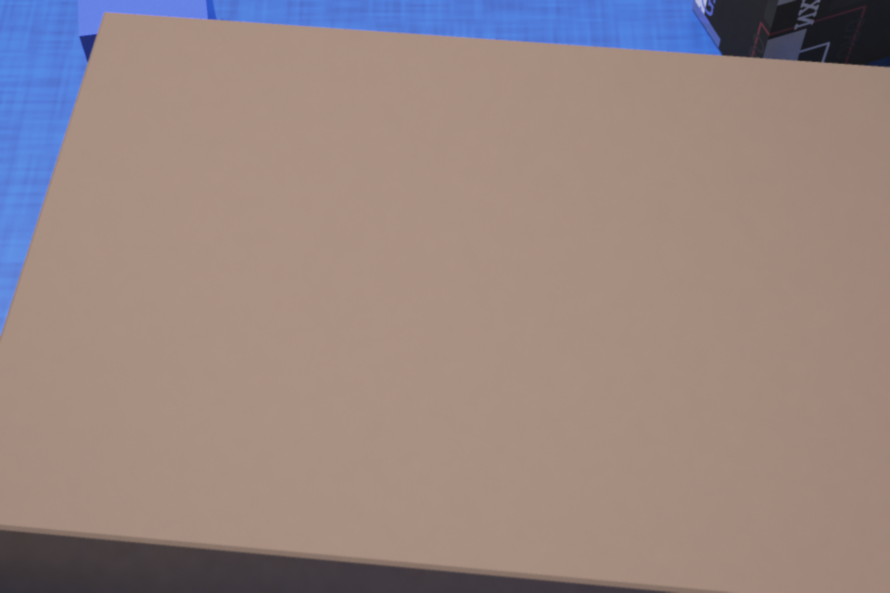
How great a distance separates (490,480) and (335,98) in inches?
4.34

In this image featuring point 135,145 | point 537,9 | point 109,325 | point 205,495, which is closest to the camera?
point 205,495

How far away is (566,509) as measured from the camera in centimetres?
28.4

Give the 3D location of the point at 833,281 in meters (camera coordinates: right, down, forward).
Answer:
(0.088, -0.003, 0.314)

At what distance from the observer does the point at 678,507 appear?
0.284 meters

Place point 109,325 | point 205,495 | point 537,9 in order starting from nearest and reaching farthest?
1. point 205,495
2. point 109,325
3. point 537,9

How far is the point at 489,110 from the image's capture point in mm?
341

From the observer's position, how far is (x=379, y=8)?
42.8 centimetres

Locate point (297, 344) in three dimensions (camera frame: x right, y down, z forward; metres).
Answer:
(-0.033, 0.011, 0.305)

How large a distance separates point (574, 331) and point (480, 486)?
0.142ft

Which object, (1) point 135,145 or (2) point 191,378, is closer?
(2) point 191,378

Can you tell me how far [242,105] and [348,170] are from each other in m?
0.034

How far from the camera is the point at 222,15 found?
1.399ft

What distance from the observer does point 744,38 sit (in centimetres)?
39.8

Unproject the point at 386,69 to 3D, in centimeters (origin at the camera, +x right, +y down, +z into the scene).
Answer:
(-1.5, -5.7, 34.9)

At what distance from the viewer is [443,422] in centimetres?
29.4

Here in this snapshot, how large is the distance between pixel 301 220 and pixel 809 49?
165 mm

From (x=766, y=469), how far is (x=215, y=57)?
0.170 metres

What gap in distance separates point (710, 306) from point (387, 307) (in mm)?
72

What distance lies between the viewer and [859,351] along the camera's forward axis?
30.4cm

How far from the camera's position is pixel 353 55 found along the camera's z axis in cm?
35.2

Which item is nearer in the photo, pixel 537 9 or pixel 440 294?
pixel 440 294
